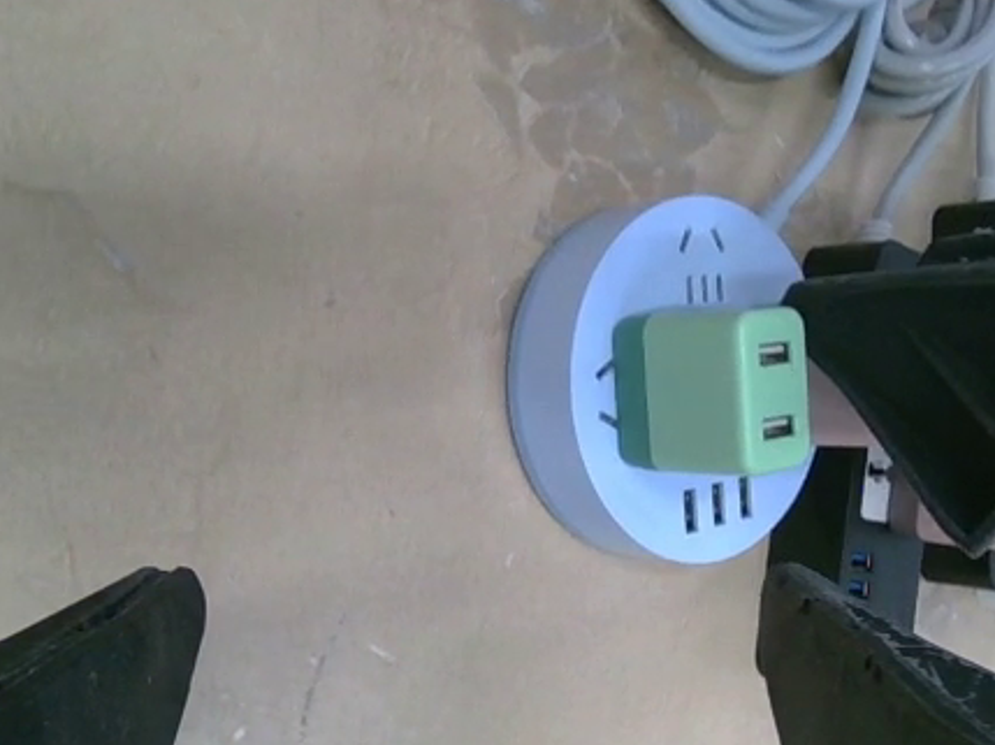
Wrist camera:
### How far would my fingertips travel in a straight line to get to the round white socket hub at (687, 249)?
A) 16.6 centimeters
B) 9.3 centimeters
A

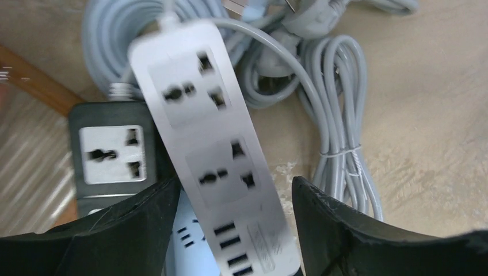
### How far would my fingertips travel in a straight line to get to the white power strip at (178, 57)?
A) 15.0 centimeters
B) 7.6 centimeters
B

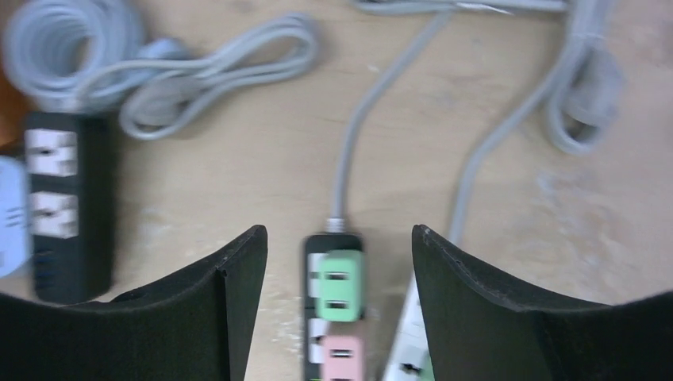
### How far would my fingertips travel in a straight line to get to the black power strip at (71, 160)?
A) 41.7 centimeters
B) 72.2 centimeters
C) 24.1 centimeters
C

